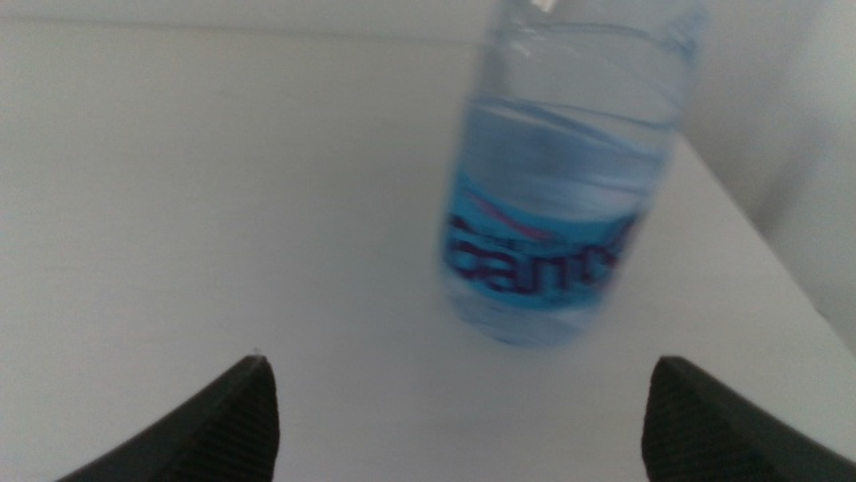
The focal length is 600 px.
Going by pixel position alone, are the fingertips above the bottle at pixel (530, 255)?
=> No.
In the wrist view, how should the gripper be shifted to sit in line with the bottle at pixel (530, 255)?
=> The move is 2.6 centimeters to the right and 0.3 centimeters up.
